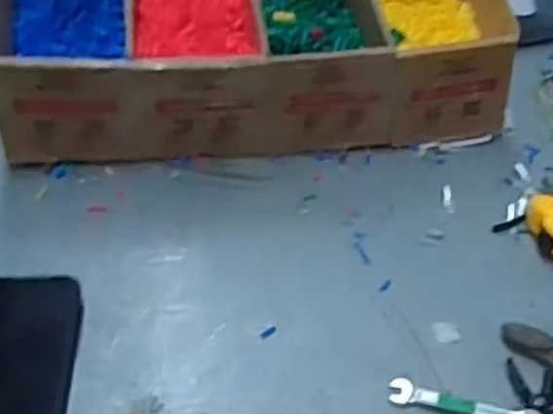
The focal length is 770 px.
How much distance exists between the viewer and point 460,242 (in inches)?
29.27

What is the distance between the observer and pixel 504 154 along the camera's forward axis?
33.34 inches

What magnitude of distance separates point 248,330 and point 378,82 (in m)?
0.302

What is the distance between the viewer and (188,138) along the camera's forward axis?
822 millimetres

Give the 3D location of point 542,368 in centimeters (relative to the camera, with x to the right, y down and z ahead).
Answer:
(22.2, 13.4, 61.7)

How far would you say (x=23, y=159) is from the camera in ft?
2.690

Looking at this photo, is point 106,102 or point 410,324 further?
point 106,102

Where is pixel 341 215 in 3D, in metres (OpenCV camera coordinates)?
(0.065, 0.008, 0.780)

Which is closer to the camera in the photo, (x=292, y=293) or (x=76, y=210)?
(x=292, y=293)

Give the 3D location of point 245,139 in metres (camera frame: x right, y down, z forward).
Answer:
(-0.030, -0.069, 0.826)

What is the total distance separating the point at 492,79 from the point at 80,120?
419 millimetres

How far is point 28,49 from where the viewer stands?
939 mm

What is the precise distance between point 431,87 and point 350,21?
0.733 feet

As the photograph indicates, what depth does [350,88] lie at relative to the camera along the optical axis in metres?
0.805

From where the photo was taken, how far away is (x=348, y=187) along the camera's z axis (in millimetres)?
811

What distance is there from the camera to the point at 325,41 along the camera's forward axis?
3.056 feet

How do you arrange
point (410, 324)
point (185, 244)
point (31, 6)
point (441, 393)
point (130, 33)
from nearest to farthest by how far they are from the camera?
point (441, 393) → point (410, 324) → point (185, 244) → point (130, 33) → point (31, 6)

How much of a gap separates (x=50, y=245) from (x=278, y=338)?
0.241 meters

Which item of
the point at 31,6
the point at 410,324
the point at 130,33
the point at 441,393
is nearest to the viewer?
the point at 441,393

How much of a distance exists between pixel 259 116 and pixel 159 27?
0.170 meters

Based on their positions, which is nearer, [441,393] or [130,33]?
[441,393]

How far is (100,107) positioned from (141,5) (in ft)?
0.601

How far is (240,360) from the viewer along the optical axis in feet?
2.100
